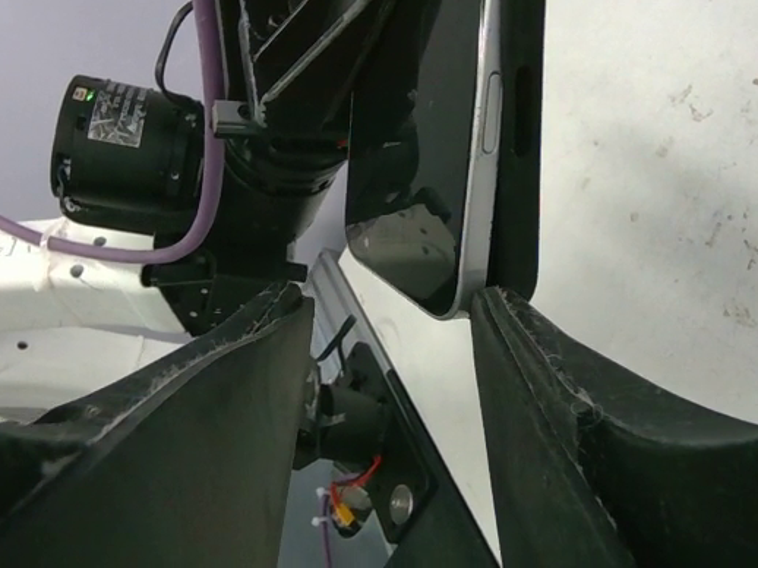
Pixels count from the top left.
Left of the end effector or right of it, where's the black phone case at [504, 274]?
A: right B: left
A
